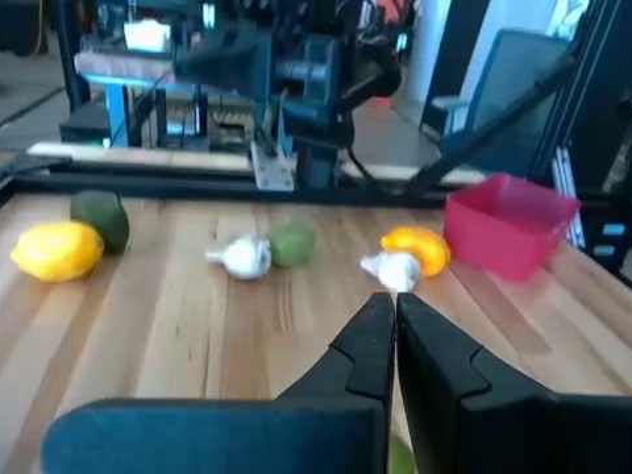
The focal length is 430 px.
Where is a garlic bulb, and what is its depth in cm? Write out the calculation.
Position in the image: (245, 256)
Opposite edges: (238, 238), (238, 277)
Apparent size = 277 − 238 = 39 px
Physical size ≈ 3.7 cm
Depth = focal length × physical size / apparent size = 430 × 3.7 / 39 = 40.8 cm
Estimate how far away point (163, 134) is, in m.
2.238
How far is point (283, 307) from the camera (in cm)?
39.6
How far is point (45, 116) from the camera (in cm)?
323.9
